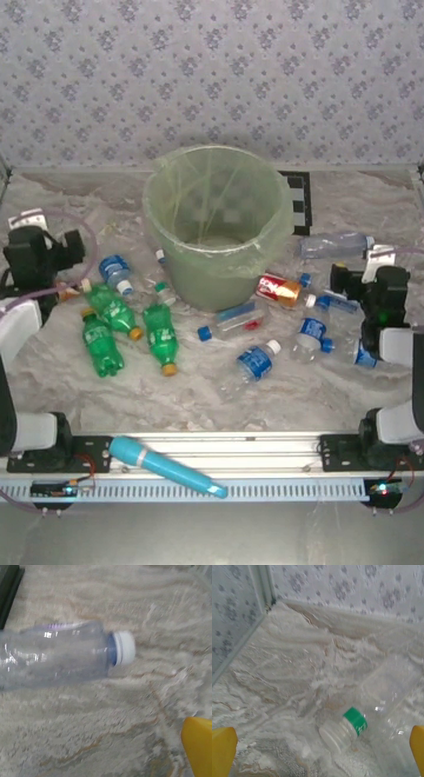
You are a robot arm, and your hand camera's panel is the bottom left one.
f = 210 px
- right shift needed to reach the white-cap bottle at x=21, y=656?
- nope
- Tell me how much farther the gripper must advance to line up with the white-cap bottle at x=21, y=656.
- 3.4 in
